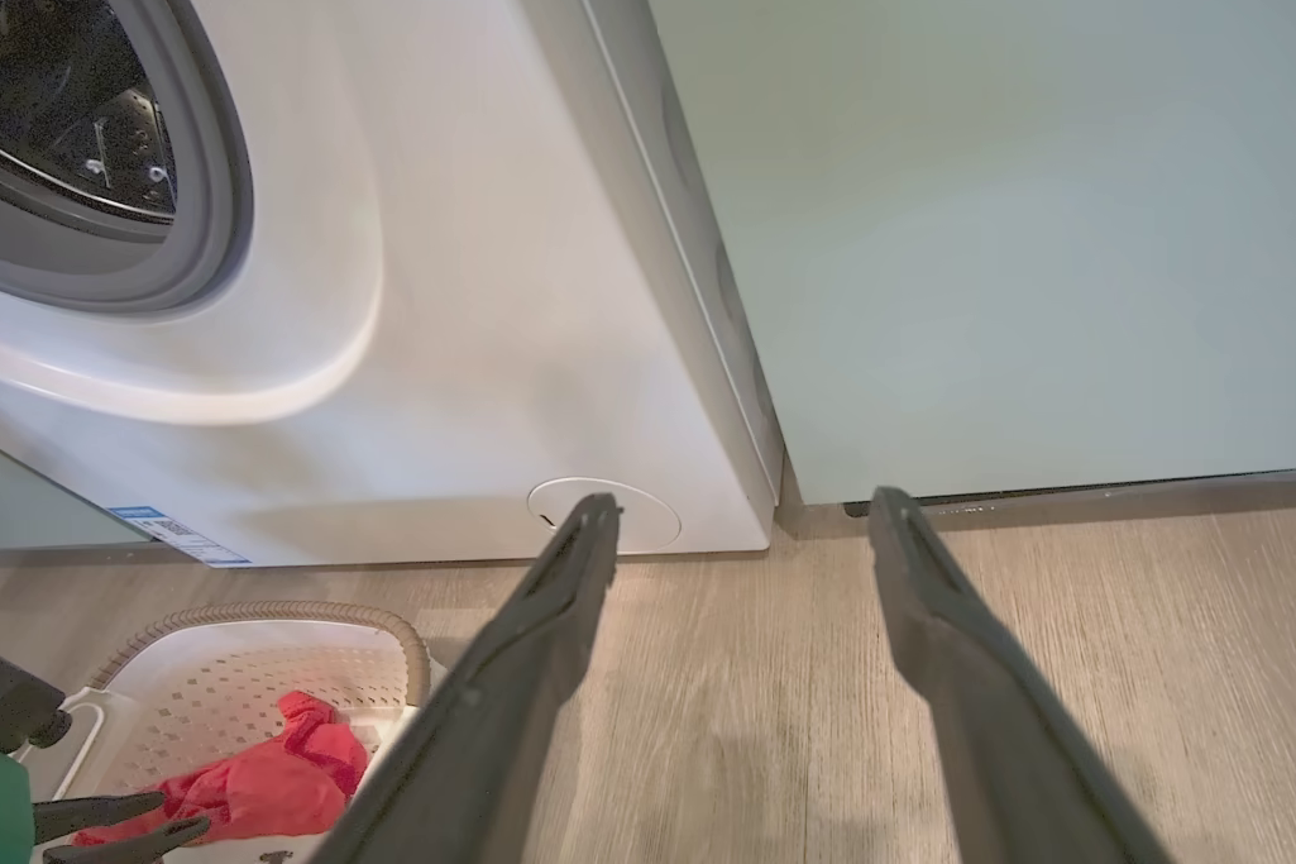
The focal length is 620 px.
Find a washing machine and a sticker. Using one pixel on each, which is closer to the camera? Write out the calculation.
Washing machine: at (336, 311), depth: about 32.8 cm
Sticker: at (146, 518), depth: about 54.0 cm
Comparison: 32.8 < 54.0
Closer: washing machine
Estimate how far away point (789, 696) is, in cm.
42.7
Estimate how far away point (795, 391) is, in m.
0.330
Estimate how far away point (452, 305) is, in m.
0.294
